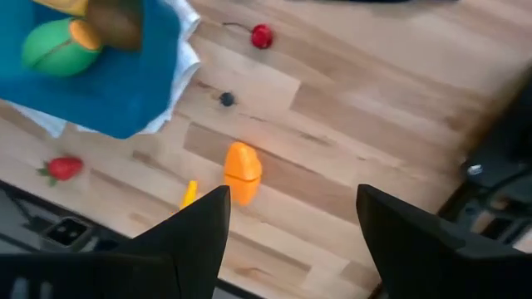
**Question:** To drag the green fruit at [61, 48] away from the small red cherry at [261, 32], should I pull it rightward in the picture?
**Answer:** no

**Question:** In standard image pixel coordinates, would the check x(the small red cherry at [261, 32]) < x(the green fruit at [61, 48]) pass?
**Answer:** no

